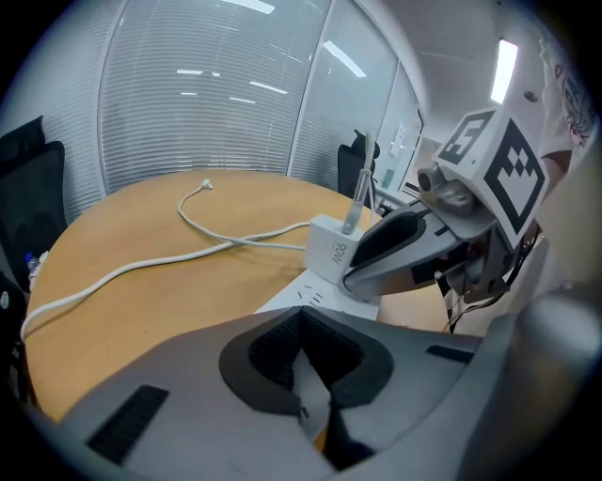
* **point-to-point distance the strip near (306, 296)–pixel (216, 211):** 24.8 centimetres.
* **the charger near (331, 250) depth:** 13.9 centimetres.
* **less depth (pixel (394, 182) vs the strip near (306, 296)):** The strip near (306, 296).
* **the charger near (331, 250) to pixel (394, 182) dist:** 299.0 centimetres.
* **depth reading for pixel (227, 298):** 12.4 centimetres.
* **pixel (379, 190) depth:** 129.2 centimetres.
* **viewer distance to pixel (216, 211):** 26.6 centimetres.
